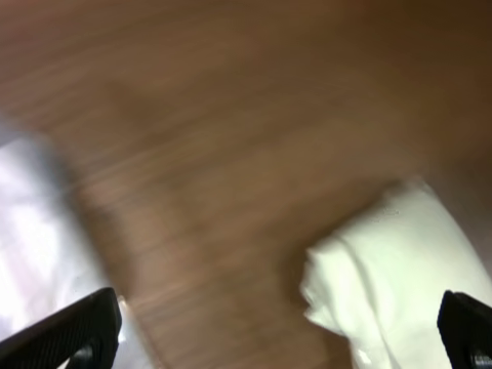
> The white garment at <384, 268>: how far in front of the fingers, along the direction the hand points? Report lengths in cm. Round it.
18
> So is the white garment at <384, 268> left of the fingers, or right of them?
right
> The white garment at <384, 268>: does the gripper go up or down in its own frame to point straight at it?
down
